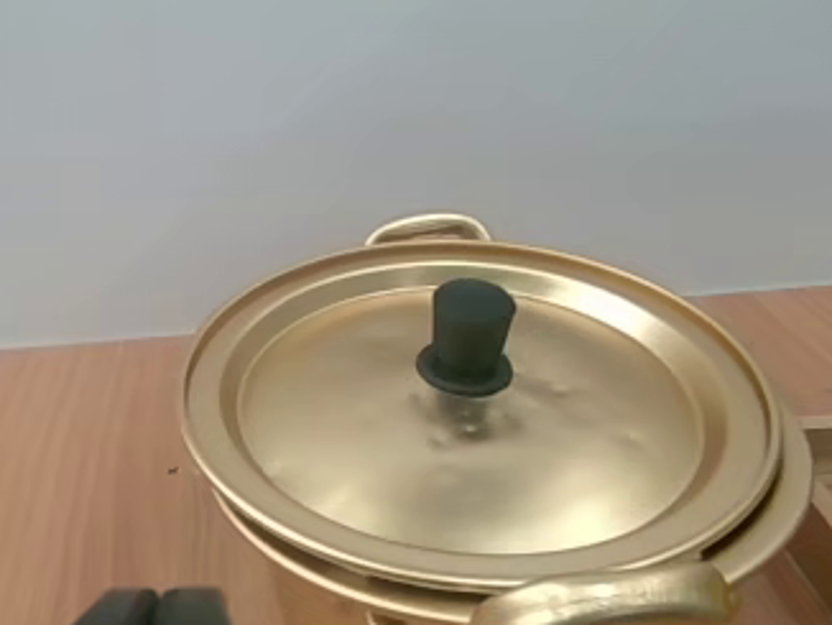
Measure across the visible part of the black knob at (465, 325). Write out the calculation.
Physical size ≈ 3.4 cm
Edge pixels: (463, 396), (468, 279)
Size in the image = sqrt((468 - 463)^2 + (396 - 279)^2) = 117 px
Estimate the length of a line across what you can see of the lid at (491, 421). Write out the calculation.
Physical size ≈ 16.4 cm
Edge pixels: (206, 324), (750, 509)
Size in the image = sqrt((750 - 206)^2 + (509 - 324)^2) = 575 px
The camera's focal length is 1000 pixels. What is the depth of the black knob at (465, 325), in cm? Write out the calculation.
Depth = focal length * physical size / size in the image = 1000 * 3.4 / 117 = 29.1 cm
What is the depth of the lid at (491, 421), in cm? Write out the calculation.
Depth = focal length * physical size / size in the image = 1000 * 16.4 / 575 = 28.5 cm
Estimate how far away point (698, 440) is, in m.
0.27
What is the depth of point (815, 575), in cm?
31.8
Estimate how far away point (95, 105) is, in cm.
43.4
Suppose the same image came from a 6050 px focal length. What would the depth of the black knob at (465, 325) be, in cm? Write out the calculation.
Depth = focal length * physical size / size in the image = 6050 * 3.4 / 117 = 175.8 cm
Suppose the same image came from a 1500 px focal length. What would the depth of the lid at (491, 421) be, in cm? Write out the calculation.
Depth = focal length * physical size / size in the image = 1500 * 16.4 / 575 = 42.8 cm
